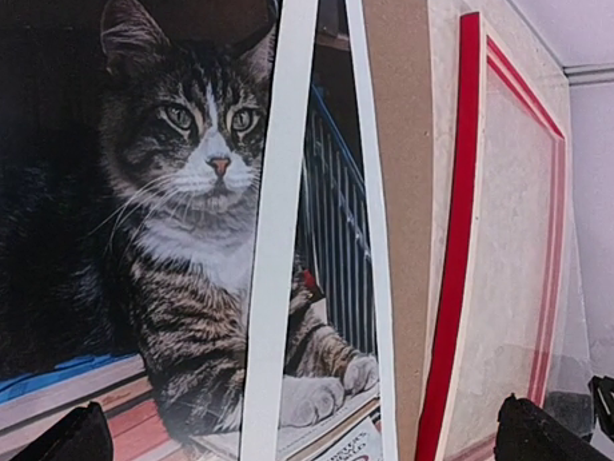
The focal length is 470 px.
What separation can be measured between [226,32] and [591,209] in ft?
2.550

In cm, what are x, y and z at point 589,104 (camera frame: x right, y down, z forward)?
(53.2, -22.7, 75.5)

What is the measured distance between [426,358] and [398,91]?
19.8 centimetres

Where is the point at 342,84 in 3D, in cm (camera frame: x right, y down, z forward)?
(2.1, -8.4, 26.3)

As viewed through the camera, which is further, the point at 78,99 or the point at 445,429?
the point at 445,429

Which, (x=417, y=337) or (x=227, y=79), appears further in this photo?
(x=417, y=337)

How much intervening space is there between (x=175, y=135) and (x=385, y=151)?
150 millimetres

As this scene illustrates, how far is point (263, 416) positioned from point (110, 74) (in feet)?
0.580

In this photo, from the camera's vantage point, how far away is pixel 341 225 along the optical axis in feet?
0.877

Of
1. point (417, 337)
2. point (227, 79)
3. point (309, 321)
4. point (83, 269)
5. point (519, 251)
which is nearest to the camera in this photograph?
point (83, 269)

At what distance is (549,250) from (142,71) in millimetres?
591

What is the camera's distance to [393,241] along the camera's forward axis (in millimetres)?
305

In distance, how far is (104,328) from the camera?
0.168 metres

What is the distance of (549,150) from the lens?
0.600 m

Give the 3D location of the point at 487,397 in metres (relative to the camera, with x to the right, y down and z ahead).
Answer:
(0.194, 0.181, 0.461)

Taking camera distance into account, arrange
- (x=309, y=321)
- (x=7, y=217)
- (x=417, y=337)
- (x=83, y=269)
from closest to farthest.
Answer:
1. (x=7, y=217)
2. (x=83, y=269)
3. (x=309, y=321)
4. (x=417, y=337)

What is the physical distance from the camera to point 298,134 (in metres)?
0.239

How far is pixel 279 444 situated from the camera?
23.8 cm

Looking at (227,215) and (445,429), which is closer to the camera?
(227,215)

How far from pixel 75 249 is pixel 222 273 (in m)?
0.069

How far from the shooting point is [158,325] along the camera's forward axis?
186mm

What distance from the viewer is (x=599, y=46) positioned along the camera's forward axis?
634mm

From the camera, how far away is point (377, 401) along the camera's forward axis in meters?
0.301
